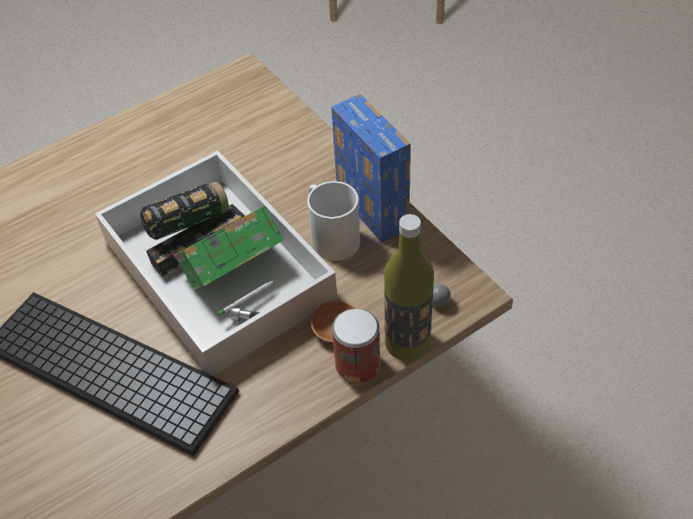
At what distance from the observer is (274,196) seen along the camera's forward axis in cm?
172.4

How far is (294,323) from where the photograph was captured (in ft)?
4.999

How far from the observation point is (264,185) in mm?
1744

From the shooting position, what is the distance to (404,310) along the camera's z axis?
1.366 metres

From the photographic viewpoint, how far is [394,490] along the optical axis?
206.3 centimetres

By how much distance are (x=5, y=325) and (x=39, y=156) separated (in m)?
0.436

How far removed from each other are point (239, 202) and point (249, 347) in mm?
346

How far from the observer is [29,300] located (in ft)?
5.134

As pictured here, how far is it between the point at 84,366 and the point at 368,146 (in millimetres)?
595

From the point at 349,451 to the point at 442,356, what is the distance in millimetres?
355

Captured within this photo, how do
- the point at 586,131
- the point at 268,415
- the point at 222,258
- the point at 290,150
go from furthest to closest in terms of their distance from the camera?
the point at 586,131 > the point at 290,150 > the point at 222,258 > the point at 268,415

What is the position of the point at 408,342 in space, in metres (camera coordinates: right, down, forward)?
(0.099, 0.134, 1.431)

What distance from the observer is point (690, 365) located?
7.355 ft

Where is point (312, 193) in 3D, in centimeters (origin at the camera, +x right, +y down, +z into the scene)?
(-6.0, -11.6, 157.1)

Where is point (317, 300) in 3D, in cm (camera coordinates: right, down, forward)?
(-4.9, 7.0, 152.3)

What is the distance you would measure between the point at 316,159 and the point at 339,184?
0.710ft

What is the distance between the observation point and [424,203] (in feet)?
8.632

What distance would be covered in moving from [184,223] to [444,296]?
1.556ft

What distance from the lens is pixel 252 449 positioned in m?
1.382

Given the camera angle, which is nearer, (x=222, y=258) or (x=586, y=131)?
(x=222, y=258)

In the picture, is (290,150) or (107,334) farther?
(290,150)

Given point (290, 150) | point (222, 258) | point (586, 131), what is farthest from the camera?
point (586, 131)

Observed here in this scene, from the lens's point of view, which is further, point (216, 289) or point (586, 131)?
point (586, 131)
